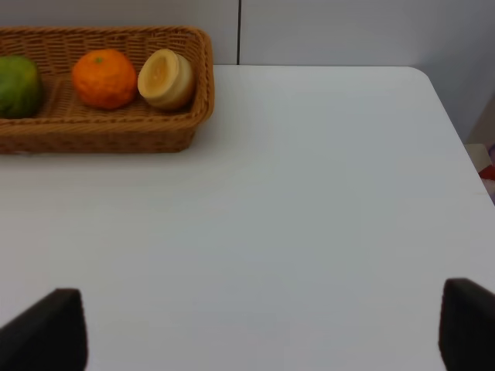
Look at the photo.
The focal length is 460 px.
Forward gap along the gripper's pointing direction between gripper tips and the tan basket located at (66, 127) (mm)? 368 millimeters
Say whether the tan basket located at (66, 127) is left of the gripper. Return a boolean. true
